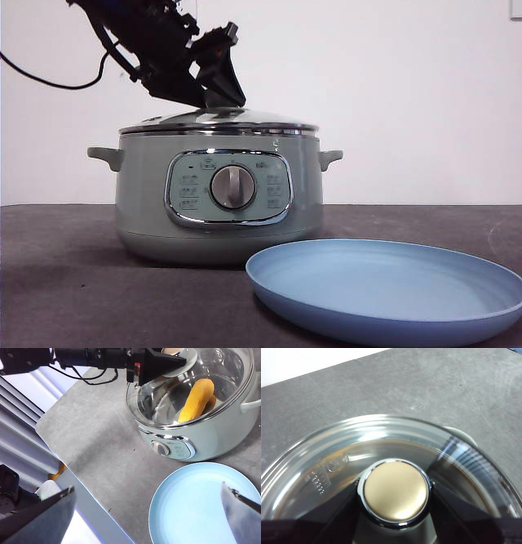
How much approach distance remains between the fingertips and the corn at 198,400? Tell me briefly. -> That'd be 31.1 centimetres.
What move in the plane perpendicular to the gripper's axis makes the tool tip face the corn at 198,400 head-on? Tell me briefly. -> It needs 9.6 centimetres right and 1.5 centimetres up.
